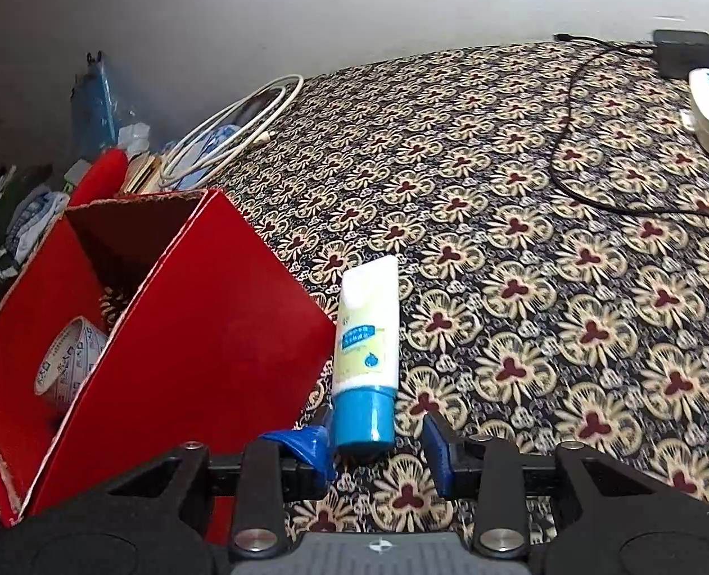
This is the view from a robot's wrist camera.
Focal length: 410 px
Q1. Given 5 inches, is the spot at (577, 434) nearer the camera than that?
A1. no

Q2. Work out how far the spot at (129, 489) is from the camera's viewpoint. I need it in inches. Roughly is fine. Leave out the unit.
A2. 3

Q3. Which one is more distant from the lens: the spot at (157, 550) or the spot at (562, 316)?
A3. spot at (562, 316)

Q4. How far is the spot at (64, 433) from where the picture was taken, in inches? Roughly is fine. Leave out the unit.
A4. 5

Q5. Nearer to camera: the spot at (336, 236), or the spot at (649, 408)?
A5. spot at (649, 408)

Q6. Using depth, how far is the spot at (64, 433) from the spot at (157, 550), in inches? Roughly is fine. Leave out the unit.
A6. 5

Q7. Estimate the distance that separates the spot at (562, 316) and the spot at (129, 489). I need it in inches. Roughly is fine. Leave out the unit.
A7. 8

